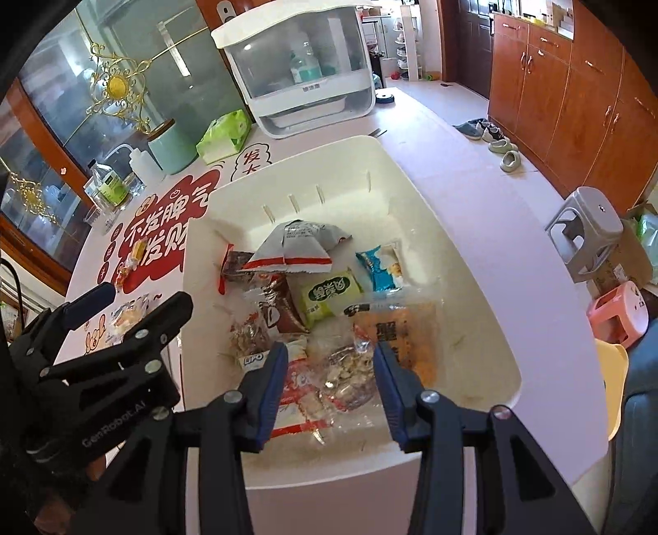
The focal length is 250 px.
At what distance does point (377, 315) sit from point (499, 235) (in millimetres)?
203

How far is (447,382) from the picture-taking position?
0.205m

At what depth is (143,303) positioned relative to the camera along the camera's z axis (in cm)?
31.9

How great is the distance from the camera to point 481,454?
0.056 m

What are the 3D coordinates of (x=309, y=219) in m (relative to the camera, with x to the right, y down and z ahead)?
(-0.027, -0.086, 0.331)

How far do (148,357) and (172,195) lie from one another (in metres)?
0.540

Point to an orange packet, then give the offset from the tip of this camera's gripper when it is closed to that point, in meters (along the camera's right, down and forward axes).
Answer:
(405, 333), offset (0.060, 0.004, 0.065)

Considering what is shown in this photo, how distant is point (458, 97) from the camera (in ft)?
5.850

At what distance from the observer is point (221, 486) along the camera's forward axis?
0.040 metres

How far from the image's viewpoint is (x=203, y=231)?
0.935ft

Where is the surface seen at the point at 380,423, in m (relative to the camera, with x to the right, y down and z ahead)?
(0.045, 0.124, 0.196)

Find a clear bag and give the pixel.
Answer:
(350, 371)

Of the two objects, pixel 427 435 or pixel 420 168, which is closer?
pixel 427 435

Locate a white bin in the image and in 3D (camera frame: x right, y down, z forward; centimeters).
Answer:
[452,255], at (9.7, -2.2, 18.0)

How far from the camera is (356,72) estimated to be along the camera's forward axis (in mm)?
346

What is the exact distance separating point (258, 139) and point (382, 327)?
20.28 inches

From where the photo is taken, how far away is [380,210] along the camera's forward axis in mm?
312

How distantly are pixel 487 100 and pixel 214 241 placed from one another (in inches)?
116.08

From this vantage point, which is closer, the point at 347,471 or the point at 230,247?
the point at 347,471

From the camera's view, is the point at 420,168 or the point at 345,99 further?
the point at 345,99
